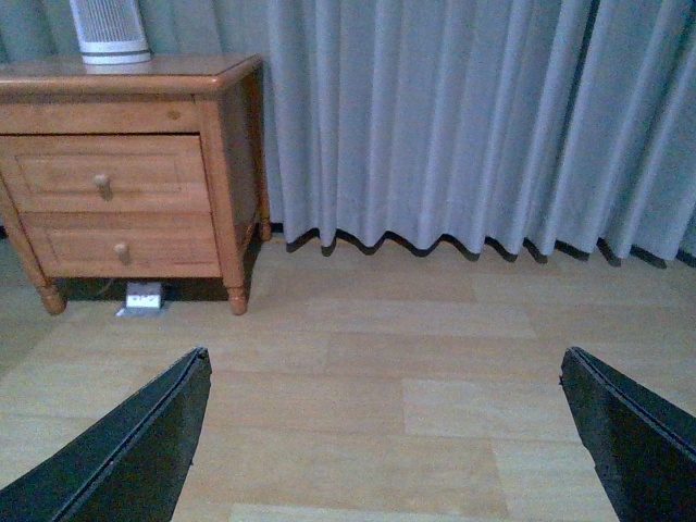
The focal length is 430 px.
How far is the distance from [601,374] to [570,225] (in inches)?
48.66

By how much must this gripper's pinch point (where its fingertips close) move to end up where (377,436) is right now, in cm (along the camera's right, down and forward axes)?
(4.2, 26.3, 62.2)

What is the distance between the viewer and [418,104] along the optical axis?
1.036 metres

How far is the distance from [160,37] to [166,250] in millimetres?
498

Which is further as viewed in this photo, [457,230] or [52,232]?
[457,230]

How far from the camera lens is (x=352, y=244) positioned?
4.208ft

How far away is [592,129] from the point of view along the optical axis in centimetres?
103.7

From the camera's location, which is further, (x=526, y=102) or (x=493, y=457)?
(x=526, y=102)

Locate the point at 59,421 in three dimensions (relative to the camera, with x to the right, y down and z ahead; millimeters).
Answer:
(-498, 268, 740)

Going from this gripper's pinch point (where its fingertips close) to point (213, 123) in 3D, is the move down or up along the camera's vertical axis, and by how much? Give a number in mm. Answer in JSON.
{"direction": "up", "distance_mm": 271}

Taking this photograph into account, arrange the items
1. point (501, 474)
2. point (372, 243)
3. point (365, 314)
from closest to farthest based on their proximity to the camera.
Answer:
1. point (501, 474)
2. point (365, 314)
3. point (372, 243)

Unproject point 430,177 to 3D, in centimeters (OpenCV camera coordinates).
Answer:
(20.8, -22.5, 110.0)

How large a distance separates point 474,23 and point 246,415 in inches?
36.72

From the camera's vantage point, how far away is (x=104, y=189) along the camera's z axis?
810 mm

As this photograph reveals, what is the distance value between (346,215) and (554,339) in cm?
60.1

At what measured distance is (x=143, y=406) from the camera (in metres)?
0.078

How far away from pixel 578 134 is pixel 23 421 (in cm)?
126.8

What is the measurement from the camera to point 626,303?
1.026 meters

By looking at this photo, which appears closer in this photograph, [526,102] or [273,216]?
[526,102]

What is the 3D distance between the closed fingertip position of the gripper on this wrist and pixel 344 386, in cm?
74.7

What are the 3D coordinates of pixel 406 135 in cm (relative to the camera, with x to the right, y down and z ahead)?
(14.4, -32.6, 107.9)

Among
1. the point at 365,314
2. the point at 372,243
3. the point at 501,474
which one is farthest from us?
the point at 372,243

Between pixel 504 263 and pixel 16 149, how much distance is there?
112.2 cm

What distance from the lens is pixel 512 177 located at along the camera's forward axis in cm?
111.9

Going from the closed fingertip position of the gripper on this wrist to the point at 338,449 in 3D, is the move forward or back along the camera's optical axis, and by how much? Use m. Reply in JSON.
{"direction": "forward", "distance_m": 0.601}

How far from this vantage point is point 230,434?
72.6cm

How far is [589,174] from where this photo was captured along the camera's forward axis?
1.095m
